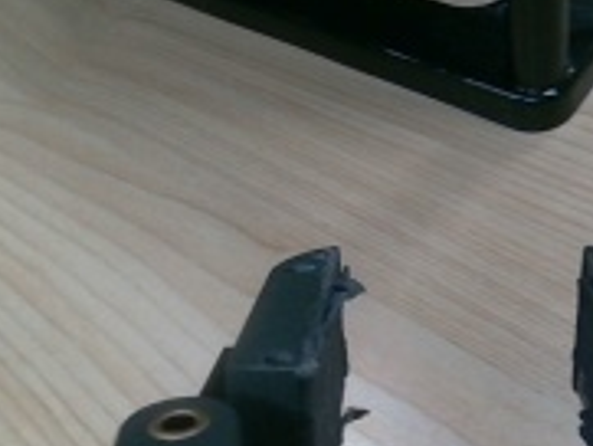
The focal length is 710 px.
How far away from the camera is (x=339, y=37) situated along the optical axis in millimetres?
240

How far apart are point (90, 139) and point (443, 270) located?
13.6cm

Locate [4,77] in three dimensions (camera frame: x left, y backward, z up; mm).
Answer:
(109, -295, 55)

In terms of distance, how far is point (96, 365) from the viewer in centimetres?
20.1

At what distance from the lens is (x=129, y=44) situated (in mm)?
287

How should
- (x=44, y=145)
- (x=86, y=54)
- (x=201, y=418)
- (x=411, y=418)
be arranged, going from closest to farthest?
(x=201, y=418)
(x=411, y=418)
(x=44, y=145)
(x=86, y=54)

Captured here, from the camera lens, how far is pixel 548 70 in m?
0.193

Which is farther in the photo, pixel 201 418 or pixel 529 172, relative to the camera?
pixel 529 172

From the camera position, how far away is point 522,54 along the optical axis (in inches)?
7.55

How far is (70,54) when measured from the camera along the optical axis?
0.961 ft

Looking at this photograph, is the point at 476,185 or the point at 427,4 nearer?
the point at 476,185

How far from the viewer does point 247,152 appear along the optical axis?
23.4 centimetres

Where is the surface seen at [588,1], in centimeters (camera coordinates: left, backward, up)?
(-9.0, -21.3, 6.9)

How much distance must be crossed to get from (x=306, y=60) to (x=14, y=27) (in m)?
0.133

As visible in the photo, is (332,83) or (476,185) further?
(332,83)

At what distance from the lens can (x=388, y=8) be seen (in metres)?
0.238

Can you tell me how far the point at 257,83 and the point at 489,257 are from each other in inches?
4.28

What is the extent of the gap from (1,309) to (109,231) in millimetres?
38

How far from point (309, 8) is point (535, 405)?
0.157 metres

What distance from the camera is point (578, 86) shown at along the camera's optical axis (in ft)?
0.653

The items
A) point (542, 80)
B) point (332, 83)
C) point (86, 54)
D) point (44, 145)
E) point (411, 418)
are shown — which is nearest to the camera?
point (411, 418)

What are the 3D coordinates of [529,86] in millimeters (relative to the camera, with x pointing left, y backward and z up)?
(-67, -199, 39)

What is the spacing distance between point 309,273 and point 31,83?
22.5 centimetres
